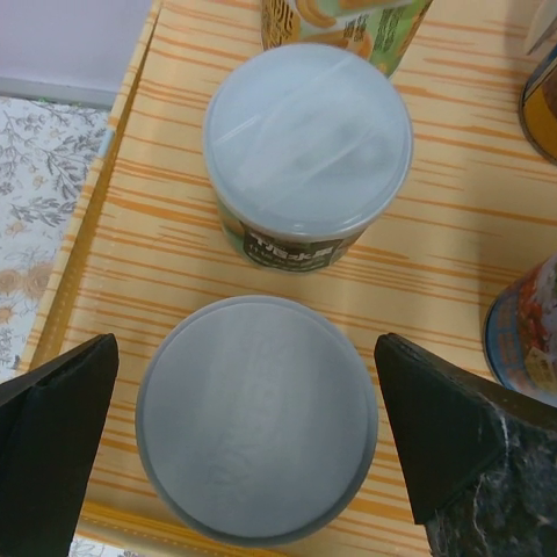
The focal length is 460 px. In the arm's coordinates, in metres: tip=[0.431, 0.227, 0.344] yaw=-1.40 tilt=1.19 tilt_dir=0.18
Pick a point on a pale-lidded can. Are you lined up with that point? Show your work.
Pale-lidded can: pixel (550, 325)
Spot straight below the gripper: (247, 340)
Gap right in the image ≈ 0.100 m
Gap up in the image ≈ 0.004 m
Image right, in the arm's axes = (cos(yaw), sin(yaw)) = (cos(-1.40), sin(-1.40)) = (0.170, -0.985)
Image up, in the arm's axes = (-sin(yaw), cos(yaw)) = (0.985, 0.170)
Move = gap right · image right + gap up · image up = 0.100 · (0.170, -0.985) + 0.004 · (0.985, 0.170) = (0.021, -0.098) m
Target = tip + move = (0.431, 0.227) + (0.021, -0.098) = (0.452, 0.129) m
Length of the move = √(0.021² + (-0.098)²) = 0.100 m
Lined up (within 0.02 m)? 0.100 ≥ 0.02, so no
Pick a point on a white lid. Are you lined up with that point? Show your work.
White lid: pixel (308, 130)
Spot straight below the gripper: (247, 340)
Gap right in the image ≈ 0.021 m
Gap up in the image ≈ 0.062 m
Image right, in the arm's axes = (cos(yaw), sin(yaw)) = (cos(-1.40), sin(-1.40)) = (0.170, -0.985)
Image up, in the arm's axes = (-sin(yaw), cos(yaw)) = (0.985, 0.170)
Move = gap right · image right + gap up · image up = 0.021 · (0.170, -0.985) + 0.062 · (0.985, 0.170) = (0.065, -0.010) m
Target = tip + move = (0.431, 0.227) + (0.065, -0.010) = (0.496, 0.217) m
Length of the move = √(0.065² + (-0.010)²) = 0.066 m
Lined up (within 0.02 m)? 0.066 ≥ 0.02, so no
